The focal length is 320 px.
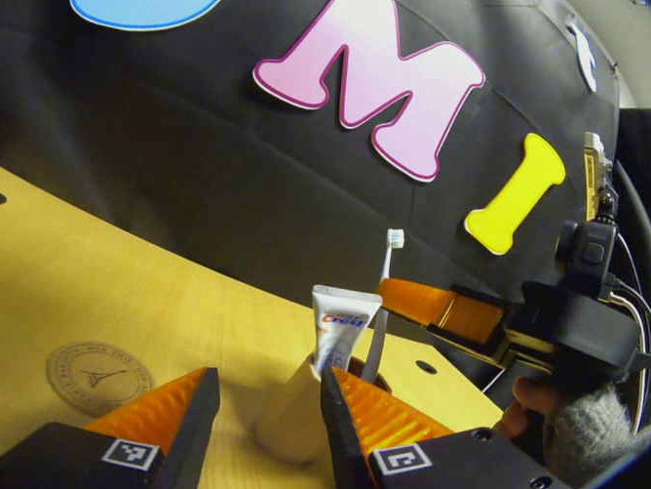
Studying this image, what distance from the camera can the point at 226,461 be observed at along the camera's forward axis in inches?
7.11

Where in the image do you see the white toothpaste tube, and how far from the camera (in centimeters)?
(341, 334), 22.1 centimeters

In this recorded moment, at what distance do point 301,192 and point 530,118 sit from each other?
565 millimetres

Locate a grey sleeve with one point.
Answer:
(585, 438)

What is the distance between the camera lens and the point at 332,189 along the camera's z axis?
1.651 ft

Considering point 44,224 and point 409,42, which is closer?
point 44,224

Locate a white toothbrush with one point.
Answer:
(387,262)

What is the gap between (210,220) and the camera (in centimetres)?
49.4

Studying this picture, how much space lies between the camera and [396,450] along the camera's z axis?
0.235 ft

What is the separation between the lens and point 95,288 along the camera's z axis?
278 mm

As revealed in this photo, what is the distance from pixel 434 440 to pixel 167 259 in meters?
0.51

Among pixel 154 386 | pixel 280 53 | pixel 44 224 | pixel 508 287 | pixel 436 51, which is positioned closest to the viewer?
pixel 154 386

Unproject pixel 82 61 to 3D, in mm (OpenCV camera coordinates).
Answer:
(-356, -320, 286)

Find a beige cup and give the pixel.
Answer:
(286, 424)

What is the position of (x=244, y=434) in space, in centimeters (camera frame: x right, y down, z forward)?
(-6.3, 19.2, 22.1)

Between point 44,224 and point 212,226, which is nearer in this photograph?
point 44,224

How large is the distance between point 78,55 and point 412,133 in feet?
1.89

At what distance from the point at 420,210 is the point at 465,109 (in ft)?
0.79

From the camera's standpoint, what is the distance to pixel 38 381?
13.0 cm

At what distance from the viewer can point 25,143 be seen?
322 mm

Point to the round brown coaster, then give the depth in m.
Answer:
[99,376], 0.182 m

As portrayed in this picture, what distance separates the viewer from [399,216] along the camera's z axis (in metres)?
0.56
